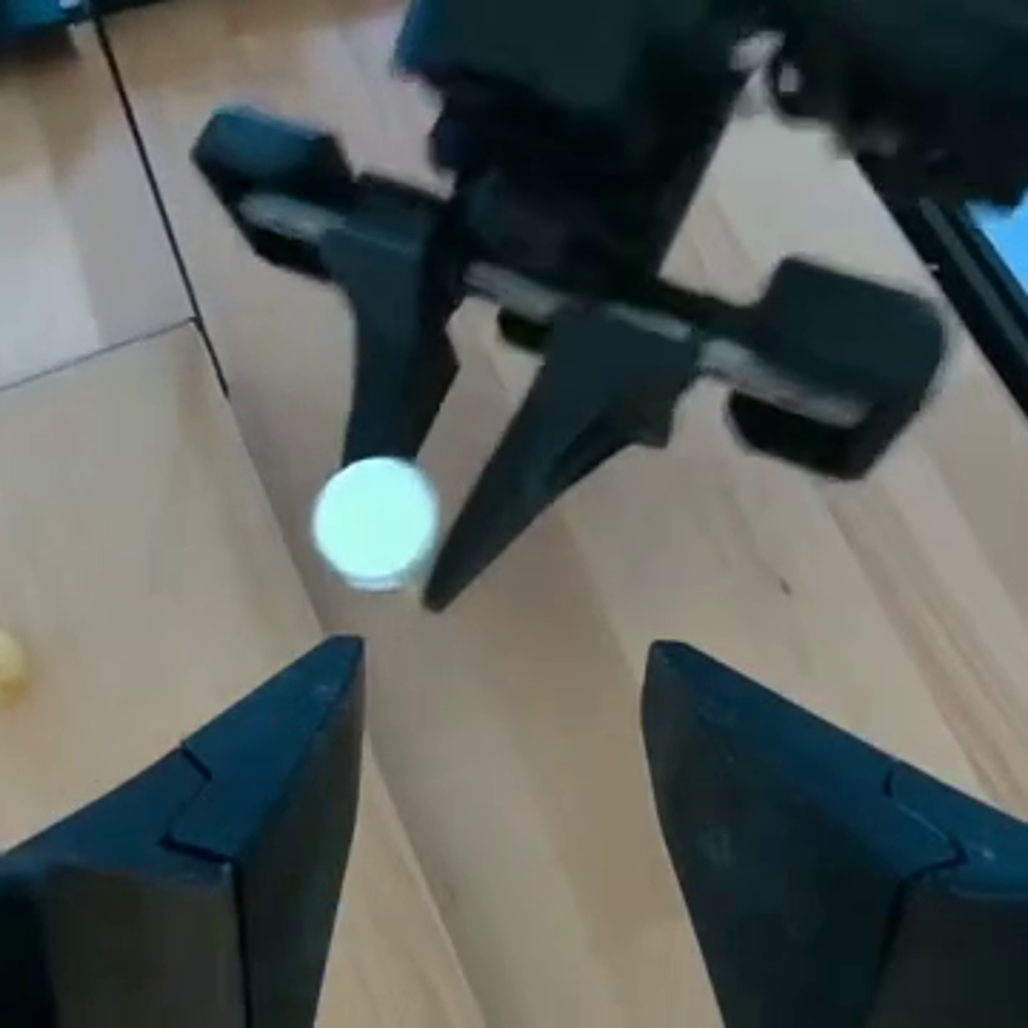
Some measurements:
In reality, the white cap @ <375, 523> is 2.7 centimeters wide.
